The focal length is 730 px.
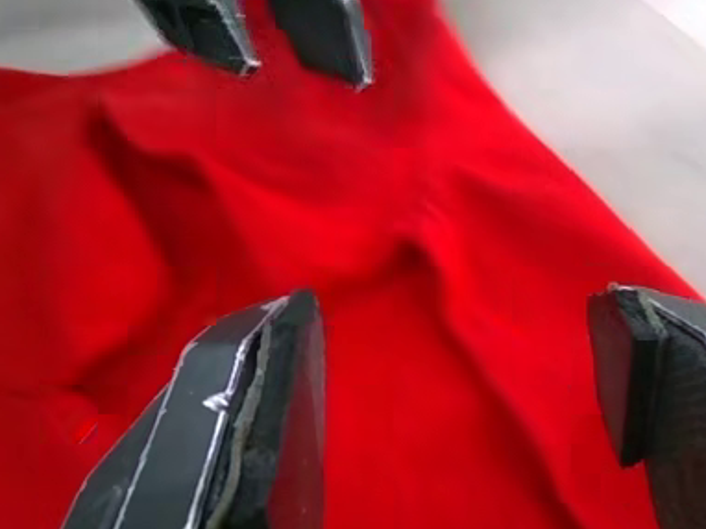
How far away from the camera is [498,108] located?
234mm

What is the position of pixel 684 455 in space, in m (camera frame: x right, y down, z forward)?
(0.035, 0.020, 0.074)

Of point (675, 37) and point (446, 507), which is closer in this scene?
point (446, 507)

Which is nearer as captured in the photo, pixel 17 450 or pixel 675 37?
pixel 17 450

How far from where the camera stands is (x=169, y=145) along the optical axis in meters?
0.23

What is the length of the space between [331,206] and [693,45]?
15.3 cm

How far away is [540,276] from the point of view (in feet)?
0.64

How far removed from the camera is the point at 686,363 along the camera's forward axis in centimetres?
7.3

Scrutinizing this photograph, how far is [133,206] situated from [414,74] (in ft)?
0.34

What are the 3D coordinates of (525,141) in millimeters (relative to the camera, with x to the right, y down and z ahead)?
(54, -39, 223)

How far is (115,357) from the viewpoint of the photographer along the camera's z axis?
192mm

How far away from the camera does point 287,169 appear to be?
0.23 m

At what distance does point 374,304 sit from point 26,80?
16.9cm

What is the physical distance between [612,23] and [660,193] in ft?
0.31

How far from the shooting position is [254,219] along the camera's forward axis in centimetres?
21.2

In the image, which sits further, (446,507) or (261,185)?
(261,185)

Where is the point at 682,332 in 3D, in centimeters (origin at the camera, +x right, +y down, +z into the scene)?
(3.6, 0.7, 7.7)

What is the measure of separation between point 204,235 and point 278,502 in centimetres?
15.9

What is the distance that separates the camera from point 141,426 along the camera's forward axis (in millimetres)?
69

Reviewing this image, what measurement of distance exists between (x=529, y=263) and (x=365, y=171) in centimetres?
5.9

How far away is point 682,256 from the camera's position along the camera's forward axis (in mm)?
196
